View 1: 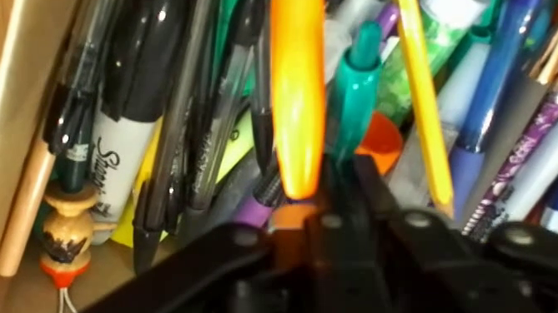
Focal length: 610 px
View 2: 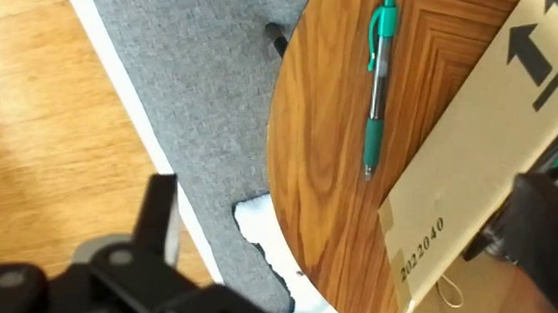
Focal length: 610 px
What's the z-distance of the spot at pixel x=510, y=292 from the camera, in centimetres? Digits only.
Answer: 43.8
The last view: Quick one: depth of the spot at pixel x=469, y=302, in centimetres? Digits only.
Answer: 41.5
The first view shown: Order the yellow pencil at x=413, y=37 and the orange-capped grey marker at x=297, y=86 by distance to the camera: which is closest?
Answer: orange-capped grey marker
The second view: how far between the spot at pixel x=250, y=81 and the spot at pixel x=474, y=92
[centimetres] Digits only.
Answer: 60.7
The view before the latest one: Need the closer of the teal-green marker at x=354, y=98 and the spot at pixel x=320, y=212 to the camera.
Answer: spot at pixel x=320, y=212
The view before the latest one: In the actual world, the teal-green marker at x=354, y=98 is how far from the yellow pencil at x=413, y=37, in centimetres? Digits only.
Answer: 3.4
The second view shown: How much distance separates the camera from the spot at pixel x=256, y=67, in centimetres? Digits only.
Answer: 94.4
